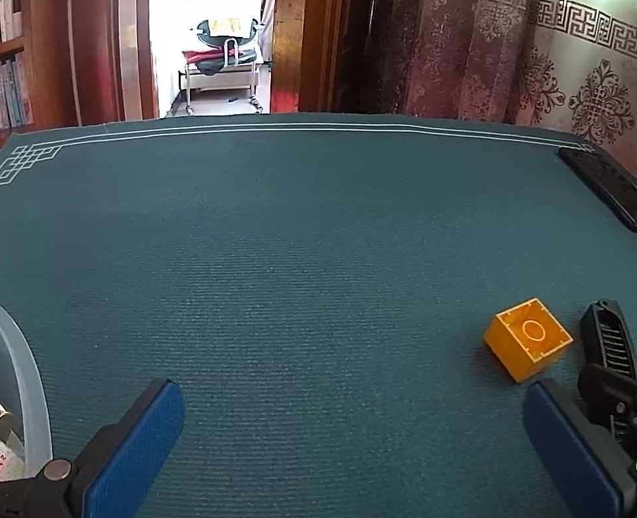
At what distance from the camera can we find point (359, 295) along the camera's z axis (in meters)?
0.217

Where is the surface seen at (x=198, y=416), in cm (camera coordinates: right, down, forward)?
(-5.1, 6.5, 15.6)

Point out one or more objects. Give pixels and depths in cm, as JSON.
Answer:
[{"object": "tub", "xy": [25, 363], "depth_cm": 12.6}]

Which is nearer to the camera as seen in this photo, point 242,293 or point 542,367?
point 542,367

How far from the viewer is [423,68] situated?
0.583 metres

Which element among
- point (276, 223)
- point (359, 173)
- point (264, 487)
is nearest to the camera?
point (264, 487)

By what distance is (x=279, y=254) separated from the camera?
24.0cm

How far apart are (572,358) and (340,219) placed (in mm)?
171

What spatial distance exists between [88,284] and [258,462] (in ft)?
0.472

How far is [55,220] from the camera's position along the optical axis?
0.255 meters

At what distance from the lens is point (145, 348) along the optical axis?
0.181 metres

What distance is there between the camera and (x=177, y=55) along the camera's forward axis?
2563mm

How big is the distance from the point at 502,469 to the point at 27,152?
1.594ft

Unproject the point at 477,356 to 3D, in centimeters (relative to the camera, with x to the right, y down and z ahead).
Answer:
(7.9, 4.9, 18.7)

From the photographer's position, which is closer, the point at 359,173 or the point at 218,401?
the point at 218,401

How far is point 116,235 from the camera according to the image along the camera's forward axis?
0.804 feet

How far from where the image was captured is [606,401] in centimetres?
13.8

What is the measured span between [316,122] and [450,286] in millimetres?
250
